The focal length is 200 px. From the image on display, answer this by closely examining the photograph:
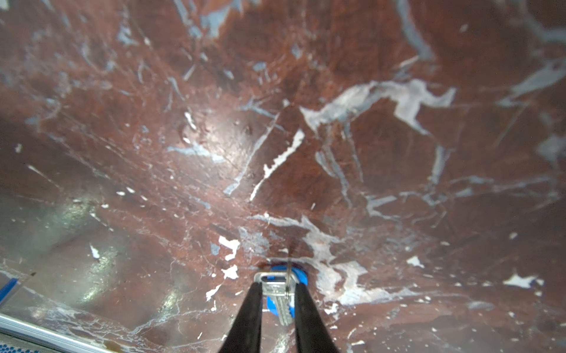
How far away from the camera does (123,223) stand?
10.2 centimetres

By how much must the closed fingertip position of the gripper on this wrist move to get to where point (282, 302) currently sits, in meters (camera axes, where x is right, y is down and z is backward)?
(0.003, 0.016, -0.018)

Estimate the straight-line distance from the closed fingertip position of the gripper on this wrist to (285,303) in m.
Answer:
0.025

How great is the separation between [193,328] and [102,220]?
11.3 cm

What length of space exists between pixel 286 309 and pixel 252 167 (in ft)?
0.287

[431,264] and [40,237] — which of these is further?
[40,237]

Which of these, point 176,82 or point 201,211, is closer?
point 176,82

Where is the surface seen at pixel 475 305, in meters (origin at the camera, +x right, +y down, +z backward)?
(0.107, 0.064, -0.107)

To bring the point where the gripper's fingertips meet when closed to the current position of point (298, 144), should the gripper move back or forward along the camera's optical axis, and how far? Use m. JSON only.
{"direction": "back", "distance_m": 0.025}

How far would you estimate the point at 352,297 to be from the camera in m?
0.114

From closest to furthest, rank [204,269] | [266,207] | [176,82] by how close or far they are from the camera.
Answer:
[176,82] → [266,207] → [204,269]

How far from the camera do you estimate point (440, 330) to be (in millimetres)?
123

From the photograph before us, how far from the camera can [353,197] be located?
7.9 centimetres

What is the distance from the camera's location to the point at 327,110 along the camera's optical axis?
0.063m

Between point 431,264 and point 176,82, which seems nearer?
point 176,82

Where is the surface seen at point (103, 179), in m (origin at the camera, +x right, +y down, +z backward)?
(-0.077, 0.001, -0.088)

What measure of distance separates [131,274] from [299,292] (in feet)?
0.371

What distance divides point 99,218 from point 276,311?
0.109 m

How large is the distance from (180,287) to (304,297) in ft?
0.300

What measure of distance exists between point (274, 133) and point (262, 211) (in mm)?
35

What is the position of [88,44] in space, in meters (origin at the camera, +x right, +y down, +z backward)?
(-0.057, -0.038, -0.060)

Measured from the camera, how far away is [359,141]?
0.067 meters

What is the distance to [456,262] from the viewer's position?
0.299 feet

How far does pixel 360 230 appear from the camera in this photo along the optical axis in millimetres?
87

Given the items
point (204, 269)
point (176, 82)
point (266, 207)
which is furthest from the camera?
point (204, 269)

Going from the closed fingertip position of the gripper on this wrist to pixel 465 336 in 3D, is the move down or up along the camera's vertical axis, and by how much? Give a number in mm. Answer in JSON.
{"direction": "down", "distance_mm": 42}

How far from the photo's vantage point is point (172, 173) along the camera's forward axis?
82 mm
